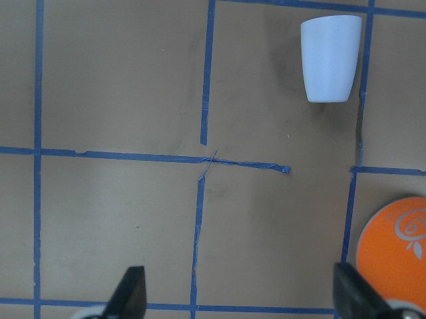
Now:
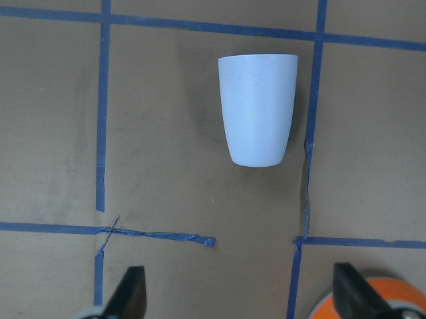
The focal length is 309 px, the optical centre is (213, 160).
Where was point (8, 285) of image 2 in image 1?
[130, 204]
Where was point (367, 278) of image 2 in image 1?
[407, 200]
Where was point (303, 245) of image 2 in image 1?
[357, 173]
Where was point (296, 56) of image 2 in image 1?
[361, 18]
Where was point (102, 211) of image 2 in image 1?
[205, 144]
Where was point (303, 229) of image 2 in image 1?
[358, 160]
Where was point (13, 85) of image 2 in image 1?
[142, 47]
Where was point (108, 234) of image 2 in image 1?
[209, 163]
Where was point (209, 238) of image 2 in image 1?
[285, 167]
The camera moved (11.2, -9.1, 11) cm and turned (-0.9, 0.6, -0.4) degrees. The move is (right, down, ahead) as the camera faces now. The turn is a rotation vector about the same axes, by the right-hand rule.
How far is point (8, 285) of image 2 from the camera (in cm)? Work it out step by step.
Same point in image 1: (130, 204)
Lens distortion: small
With the camera's turn undone = (130, 204) rotated by (0.9, -0.6, 0.4) degrees = (126, 199)
Shift in x = 126 − 8 = 118 px
Pixels from centre = 126 − 213 = -87 px
Depth = (focal length × move right − pixels from centre × move ahead) / shift = (309 × 11.2 − (-87) × 11) / 118 = (3460.8 − (-957)) / 118 = 4417.8 / 118 = 37.4 cm
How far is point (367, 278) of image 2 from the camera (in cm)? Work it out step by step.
Same point in image 1: (407, 200)
Lens distortion: small
With the camera's turn undone = (407, 200) rotated by (0.9, -0.6, 0.4) degrees = (402, 196)
Shift in y = 196 − 278 = -82 px
Pixels from centre = 196 − 160 = 36 px
Depth = (focal length × move down − pixels from centre × move ahead) / shift = (309 × (-9.1) − 36 × 11) / (-82) = (-2811.9 − 396) / (-82) = -3207.9 / (-82) = 39.1 cm
